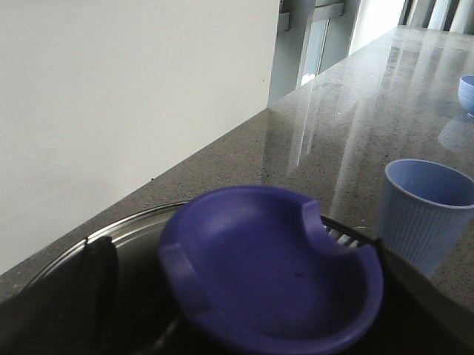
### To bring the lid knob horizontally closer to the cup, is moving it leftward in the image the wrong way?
yes

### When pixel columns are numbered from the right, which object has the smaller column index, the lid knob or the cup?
the cup

